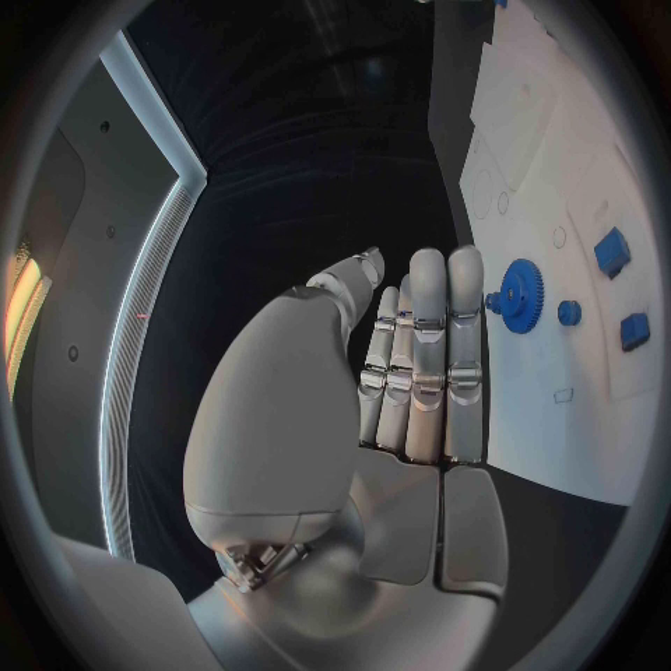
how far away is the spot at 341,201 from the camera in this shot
Relative to the camera, the spot at 341,201 sits at a depth of 0.703 meters.
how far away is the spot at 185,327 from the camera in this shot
Relative to the camera, the spot at 185,327 sits at a depth of 0.866 meters.
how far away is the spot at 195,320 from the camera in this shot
Relative to the camera, the spot at 195,320 sits at a depth of 0.849 meters.
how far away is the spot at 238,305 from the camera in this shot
Relative to the camera, the spot at 238,305 sits at a depth of 0.775 meters.
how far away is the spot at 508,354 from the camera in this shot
Relative to the camera, the spot at 508,354 sits at a depth of 0.167 meters.
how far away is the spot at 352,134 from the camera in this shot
Relative to the camera, the spot at 352,134 sits at a depth of 0.729 meters.
